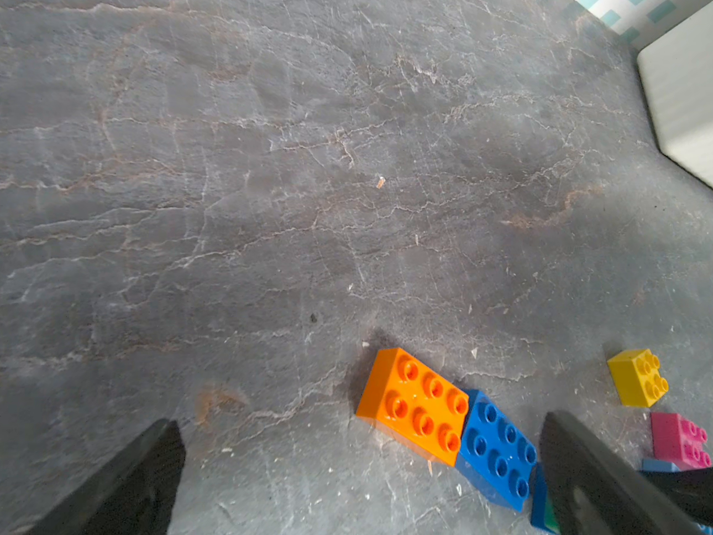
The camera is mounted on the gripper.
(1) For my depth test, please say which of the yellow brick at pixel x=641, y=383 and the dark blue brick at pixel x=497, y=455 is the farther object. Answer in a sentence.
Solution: Of the yellow brick at pixel x=641, y=383 and the dark blue brick at pixel x=497, y=455, the one with the larger depth is the yellow brick.
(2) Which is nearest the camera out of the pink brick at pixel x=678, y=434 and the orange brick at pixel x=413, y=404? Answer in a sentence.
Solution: Out of the pink brick at pixel x=678, y=434 and the orange brick at pixel x=413, y=404, closest to the camera is the orange brick.
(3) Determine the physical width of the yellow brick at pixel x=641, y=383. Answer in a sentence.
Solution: The span of the yellow brick at pixel x=641, y=383 from edge to edge is 35mm.
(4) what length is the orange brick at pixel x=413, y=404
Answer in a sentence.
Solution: The physical length of the orange brick at pixel x=413, y=404 comes to roughly 52mm.
